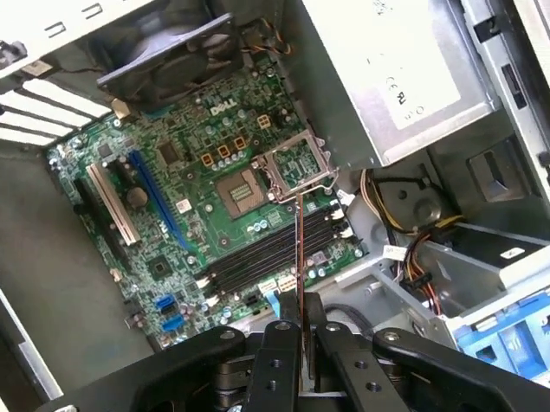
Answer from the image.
### Find the depth of the spot at (429, 142).
Depth: 20.7 cm.

### Length of the straight line joining the spot at (104, 281) and the spot at (316, 256)?
Around 21.4 cm, point to point.

### The spot at (330, 204) — depth?
Somewhere near 34.9 cm.

### From the spot at (329, 213), how far is the spot at (372, 181)?
I get 5.5 cm.

